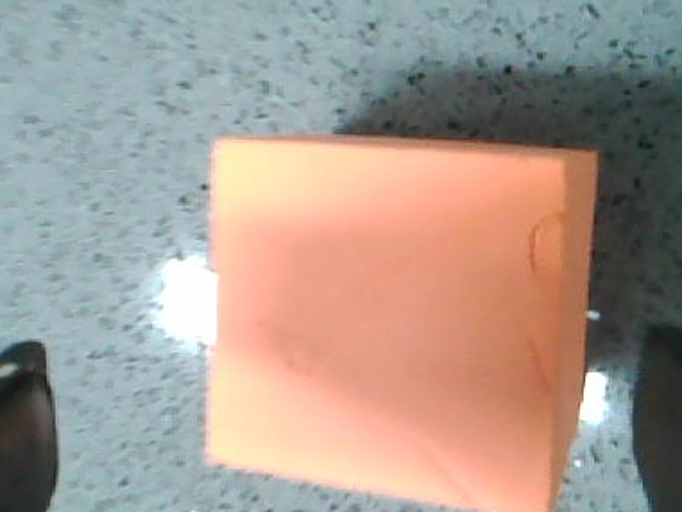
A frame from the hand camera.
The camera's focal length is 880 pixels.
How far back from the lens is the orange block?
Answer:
14.6 cm or so.
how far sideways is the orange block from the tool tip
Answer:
Best guess: 0.7 cm to the right.
